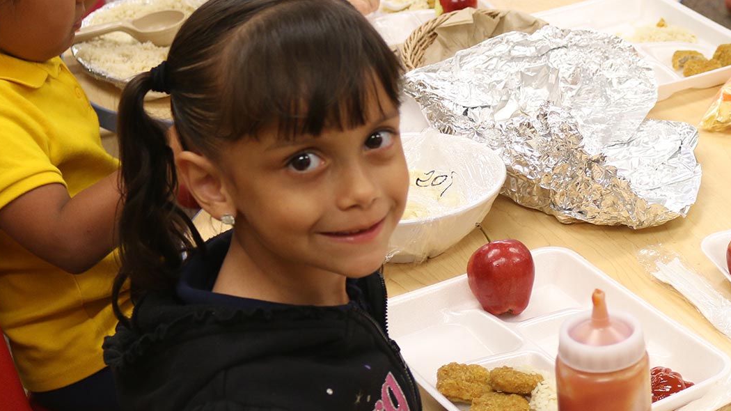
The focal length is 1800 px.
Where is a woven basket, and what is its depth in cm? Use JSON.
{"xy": [426, 39], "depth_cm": 159.3}
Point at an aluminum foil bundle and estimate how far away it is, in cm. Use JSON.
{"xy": [567, 125], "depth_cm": 140.9}
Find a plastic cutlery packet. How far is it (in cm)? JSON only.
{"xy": [708, 298], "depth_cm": 131.8}
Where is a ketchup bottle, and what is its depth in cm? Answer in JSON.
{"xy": [603, 382], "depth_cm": 103.9}
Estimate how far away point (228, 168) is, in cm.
112.5
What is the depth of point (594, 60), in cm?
153.7
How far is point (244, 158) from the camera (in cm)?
111.6
